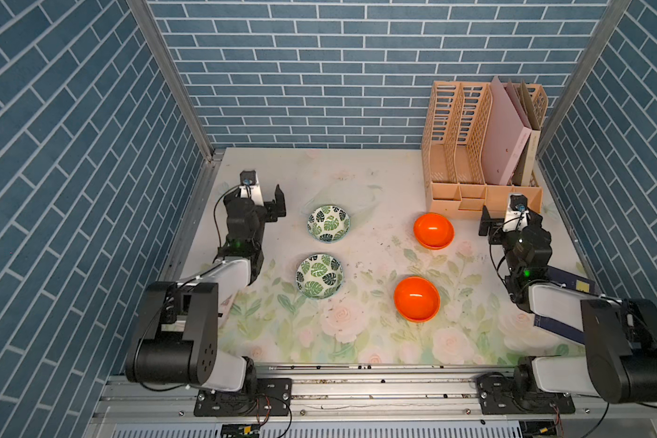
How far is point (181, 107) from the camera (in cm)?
109.7
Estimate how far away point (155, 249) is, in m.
0.959
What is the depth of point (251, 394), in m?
0.673
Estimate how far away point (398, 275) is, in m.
0.936
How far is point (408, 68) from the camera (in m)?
1.016
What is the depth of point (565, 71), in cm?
103.7
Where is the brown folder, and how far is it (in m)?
(526, 164), 0.957 m
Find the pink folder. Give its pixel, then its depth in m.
(509, 131), 0.875 m
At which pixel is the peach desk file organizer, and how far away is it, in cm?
(540, 97), 104.5 cm
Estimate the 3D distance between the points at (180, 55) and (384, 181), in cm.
71.3
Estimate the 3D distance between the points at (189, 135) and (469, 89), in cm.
92.7
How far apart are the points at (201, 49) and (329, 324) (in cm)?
82.4
